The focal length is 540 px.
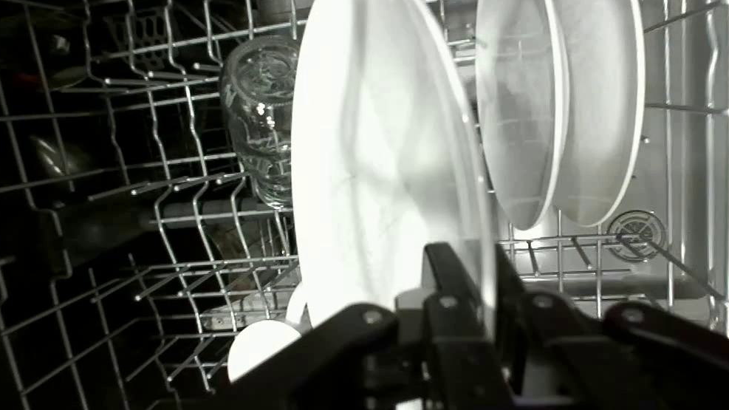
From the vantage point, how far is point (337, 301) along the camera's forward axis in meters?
0.273

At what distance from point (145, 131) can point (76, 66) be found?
86mm

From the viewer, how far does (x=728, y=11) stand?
29.4 cm

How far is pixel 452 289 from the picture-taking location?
0.134m

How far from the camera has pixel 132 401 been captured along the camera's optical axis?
1.908ft

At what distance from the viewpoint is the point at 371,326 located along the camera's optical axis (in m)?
0.115

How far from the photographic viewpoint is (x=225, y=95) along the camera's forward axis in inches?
14.63

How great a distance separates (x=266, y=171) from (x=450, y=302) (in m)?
0.312

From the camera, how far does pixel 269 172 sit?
418mm

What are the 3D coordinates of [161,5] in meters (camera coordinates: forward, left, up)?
(0.529, 0.194, 0.190)

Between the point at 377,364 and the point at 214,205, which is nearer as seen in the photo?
the point at 377,364

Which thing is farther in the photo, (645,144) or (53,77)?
(645,144)

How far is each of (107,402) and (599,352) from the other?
0.574m

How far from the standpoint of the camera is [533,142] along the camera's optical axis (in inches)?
13.60

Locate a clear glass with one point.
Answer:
(259, 123)

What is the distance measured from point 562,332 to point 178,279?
1.698 ft

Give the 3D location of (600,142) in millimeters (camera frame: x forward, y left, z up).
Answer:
(324, -141, 37)
